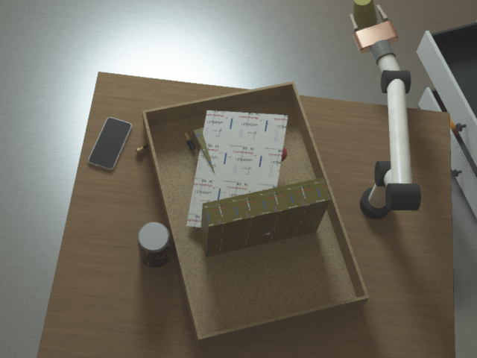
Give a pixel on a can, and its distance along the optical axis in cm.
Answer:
(153, 245), 180.7 cm

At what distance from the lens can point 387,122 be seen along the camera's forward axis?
2117 millimetres

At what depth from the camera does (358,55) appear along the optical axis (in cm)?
312.0

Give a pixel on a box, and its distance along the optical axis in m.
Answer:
[263,216], 1.760 m

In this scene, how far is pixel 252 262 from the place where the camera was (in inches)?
75.42

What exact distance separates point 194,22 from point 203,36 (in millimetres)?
77

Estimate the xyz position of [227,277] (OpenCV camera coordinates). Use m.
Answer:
(-0.026, 0.233, 1.896)

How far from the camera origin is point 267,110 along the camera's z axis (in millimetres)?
2108

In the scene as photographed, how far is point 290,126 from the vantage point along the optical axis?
2091mm

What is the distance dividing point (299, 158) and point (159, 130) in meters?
0.367

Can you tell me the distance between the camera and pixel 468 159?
9.596ft

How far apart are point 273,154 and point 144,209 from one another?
0.343 meters

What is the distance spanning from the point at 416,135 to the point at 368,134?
0.127 metres

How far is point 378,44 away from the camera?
2.075 meters

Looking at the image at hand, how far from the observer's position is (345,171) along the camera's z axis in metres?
2.044

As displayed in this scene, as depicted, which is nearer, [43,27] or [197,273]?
[197,273]

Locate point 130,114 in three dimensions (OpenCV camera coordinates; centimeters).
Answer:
(-28.1, -16.8, 208.1)

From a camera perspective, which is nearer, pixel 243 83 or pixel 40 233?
pixel 40 233

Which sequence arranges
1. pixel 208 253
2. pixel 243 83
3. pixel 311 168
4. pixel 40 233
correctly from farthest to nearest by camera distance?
1. pixel 243 83
2. pixel 40 233
3. pixel 311 168
4. pixel 208 253
